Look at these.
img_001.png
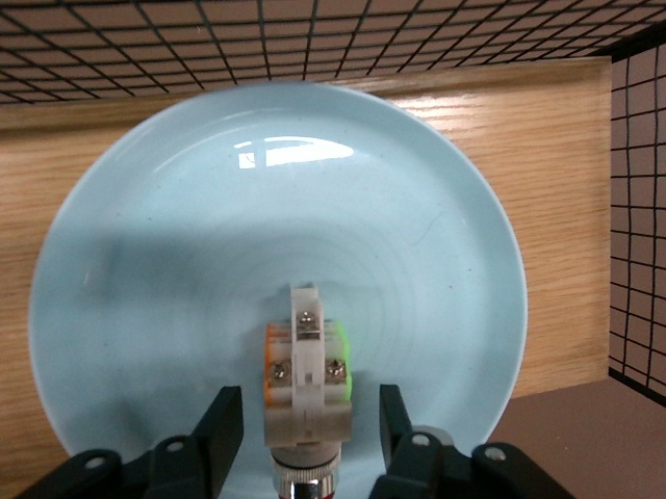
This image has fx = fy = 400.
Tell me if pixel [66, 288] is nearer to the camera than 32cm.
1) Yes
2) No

1

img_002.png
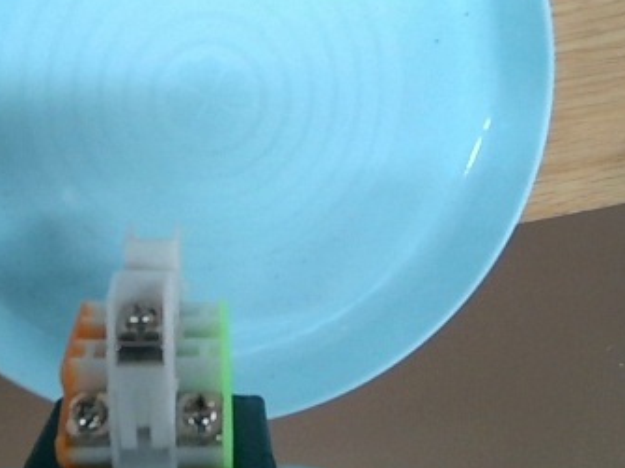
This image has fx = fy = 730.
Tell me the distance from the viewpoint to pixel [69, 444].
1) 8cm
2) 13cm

2

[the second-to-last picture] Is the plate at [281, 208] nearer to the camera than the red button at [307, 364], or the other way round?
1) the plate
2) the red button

2

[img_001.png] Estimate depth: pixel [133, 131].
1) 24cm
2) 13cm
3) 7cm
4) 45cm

2

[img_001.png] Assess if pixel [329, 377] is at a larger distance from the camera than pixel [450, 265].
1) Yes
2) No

2

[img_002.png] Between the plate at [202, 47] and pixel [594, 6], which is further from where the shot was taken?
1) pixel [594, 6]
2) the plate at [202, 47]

1

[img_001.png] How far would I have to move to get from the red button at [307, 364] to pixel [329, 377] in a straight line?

1cm

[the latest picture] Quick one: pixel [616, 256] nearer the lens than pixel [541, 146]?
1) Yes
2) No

2

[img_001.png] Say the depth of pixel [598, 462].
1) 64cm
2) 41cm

2

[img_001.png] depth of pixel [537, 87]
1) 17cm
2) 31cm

1

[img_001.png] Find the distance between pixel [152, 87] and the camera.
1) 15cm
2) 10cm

1

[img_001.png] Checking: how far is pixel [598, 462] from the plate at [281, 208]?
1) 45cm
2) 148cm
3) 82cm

1

